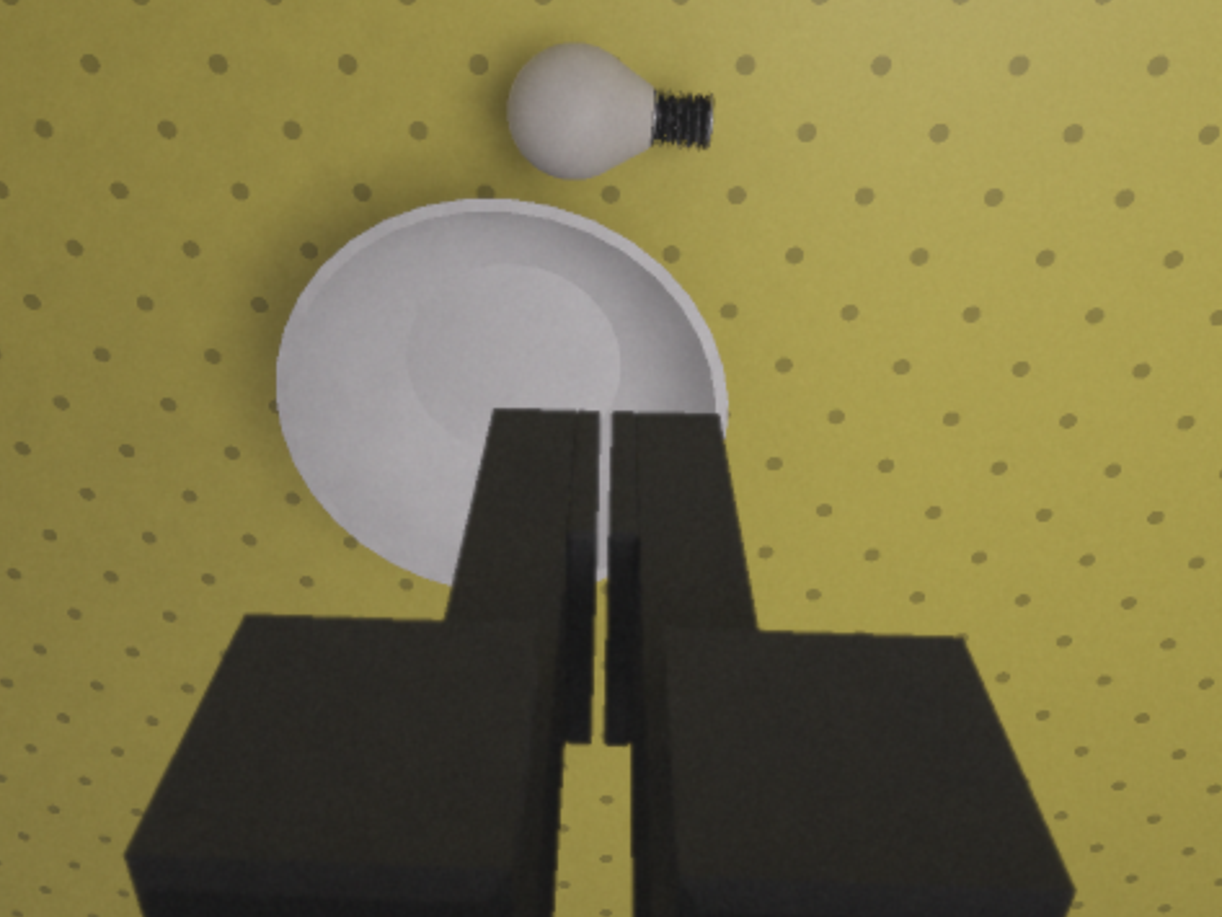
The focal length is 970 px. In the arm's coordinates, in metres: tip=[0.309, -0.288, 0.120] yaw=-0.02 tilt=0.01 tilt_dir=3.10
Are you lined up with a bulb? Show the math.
Bulb: at (598, 112)
Spot straight below the gripper: (621, 144)
Gap right in the image: about -0.005 m
Gap up in the image: about 0.008 m
Image right, in the arm's axes = (cos(yaw), sin(yaw)) = (cos(-0.02), sin(-0.02)) = (1.000, -0.020)
Image up, in the arm's axes = (-sin(yaw), cos(yaw)) = (0.020, 1.000)
Move = gap right * image right + gap up * image up = -0.005 * (1.000, -0.020) + 0.008 * (0.020, 1.000) = (-0.005, 0.008) m
Target = tip + move = (0.309, -0.288) + (-0.005, 0.008) = (0.304, -0.280) m
Length of the move = sqrt((-0.005)^2 + 0.008^2) = 0.009 m
Lined up (within 0.02 m)? 0.009 < 0.02, so yes
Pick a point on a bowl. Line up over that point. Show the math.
Bowl: at (468, 347)
Spot straight below the gripper: (621, 144)
Gap right in the image: about -0.041 m
Gap up in the image: about -0.063 m
Image right, in the arm's axes = (cos(yaw), sin(yaw)) = (cos(-0.02), sin(-0.02)) = (1.000, -0.020)
Image up, in the arm's axes = (-sin(yaw), cos(yaw)) = (0.020, 1.000)
Move = gap right * image right + gap up * image up = -0.041 * (1.000, -0.020) + (-0.063) * (0.020, 1.000) = (-0.042, -0.062) m
Target = tip + move = (0.309, -0.288) + (-0.042, -0.062) = (0.267, -0.350) m
Length of the move = sqrt((-0.042)^2 + (-0.062)^2) = 0.075 m
Already lined up (within 0.02 m)? 0.075 >= 0.02, so no
